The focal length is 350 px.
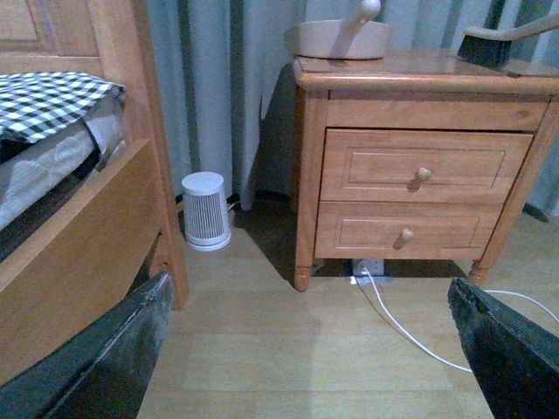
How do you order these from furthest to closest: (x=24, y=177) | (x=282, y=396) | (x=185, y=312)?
(x=185, y=312) → (x=282, y=396) → (x=24, y=177)

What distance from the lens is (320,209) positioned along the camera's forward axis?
0.71 meters

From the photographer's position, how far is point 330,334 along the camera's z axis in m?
0.73

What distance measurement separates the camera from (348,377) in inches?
25.58

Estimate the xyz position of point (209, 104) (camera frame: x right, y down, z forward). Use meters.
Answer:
(-0.187, -0.295, 0.937)

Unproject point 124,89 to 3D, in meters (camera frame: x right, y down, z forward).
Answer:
(-0.227, -0.183, 0.509)

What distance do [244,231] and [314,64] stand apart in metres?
0.56

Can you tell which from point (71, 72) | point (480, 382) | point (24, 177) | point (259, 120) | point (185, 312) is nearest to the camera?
point (480, 382)

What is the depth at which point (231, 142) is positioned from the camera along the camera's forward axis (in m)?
1.04

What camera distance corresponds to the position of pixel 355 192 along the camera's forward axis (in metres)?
0.69

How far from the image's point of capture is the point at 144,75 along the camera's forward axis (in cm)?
51.0

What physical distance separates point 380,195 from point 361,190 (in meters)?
0.04

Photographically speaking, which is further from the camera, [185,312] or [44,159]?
[185,312]

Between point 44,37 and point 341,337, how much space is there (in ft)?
2.40

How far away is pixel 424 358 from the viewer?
684mm

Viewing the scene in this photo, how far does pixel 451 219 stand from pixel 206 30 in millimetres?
716

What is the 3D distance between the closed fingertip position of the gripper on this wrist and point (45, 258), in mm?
298

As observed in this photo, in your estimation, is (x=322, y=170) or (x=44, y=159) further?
(x=322, y=170)

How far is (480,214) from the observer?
27.94 inches

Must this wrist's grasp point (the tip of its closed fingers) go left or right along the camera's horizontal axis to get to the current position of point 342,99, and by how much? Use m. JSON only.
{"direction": "right", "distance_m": 0.100}

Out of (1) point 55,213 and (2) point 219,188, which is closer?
(1) point 55,213

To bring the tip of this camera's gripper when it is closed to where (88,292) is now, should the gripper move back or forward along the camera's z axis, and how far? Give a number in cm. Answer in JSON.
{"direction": "forward", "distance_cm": 27.2}

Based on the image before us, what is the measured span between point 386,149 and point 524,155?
262mm

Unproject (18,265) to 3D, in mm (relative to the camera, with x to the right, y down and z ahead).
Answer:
(-213, 43, 283)

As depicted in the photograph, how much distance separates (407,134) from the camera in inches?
24.62

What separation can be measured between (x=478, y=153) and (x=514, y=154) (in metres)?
0.07

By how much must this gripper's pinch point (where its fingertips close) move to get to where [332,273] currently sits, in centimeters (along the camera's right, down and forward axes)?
(12.9, 13.2, 79.5)
